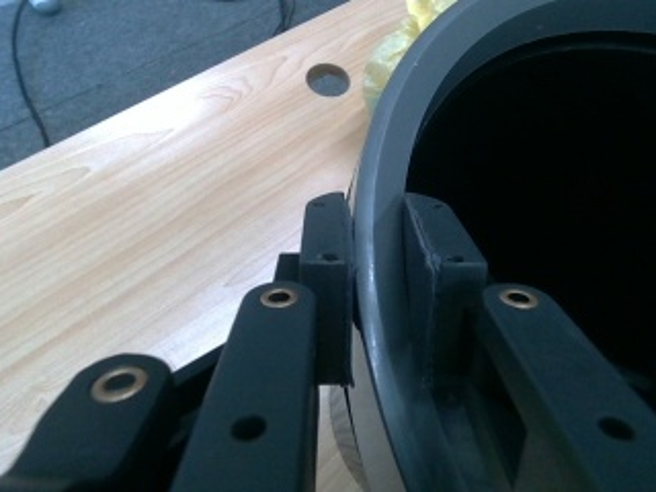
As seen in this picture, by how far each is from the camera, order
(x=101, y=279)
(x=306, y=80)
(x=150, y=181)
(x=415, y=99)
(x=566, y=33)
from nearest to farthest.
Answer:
(x=415, y=99) → (x=566, y=33) → (x=101, y=279) → (x=150, y=181) → (x=306, y=80)

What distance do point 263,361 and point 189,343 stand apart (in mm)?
322

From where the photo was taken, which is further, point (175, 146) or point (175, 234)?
point (175, 146)

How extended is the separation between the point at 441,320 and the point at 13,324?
0.384 m

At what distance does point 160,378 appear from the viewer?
61 millimetres

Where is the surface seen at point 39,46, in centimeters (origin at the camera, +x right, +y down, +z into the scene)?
(-79.7, -55.5, 126.2)

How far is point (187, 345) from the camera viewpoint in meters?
0.361

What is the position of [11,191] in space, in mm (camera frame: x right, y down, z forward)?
(-277, -48, 400)

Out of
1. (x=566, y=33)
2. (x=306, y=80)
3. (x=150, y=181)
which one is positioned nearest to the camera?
(x=566, y=33)

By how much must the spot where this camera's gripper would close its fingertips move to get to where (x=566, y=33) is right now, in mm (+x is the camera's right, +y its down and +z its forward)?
(84, -79, 61)

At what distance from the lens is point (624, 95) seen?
0.185 m

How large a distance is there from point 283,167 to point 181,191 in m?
0.099

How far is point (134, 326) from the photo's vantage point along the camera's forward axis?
1.189 ft

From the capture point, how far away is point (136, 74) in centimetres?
126.0

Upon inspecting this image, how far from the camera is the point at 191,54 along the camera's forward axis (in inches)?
51.67

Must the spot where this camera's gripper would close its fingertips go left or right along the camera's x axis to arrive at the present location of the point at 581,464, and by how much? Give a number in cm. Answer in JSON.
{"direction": "right", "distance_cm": 1.7}

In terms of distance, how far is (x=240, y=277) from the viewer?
0.388 meters

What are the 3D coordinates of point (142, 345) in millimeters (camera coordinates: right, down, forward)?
(-146, 79, 357)

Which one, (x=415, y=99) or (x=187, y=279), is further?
(x=187, y=279)

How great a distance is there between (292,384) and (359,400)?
0.036 meters

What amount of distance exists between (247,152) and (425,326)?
0.388 meters

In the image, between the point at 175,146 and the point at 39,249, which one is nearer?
the point at 39,249

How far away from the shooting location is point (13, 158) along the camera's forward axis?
3.645 ft

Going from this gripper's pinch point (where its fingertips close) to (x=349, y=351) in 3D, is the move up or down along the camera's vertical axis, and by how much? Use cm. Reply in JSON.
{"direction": "down", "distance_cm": 2.5}

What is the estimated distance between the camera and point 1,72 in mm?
1212

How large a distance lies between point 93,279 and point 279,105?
24.6cm

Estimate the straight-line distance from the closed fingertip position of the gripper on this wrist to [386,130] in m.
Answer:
0.024
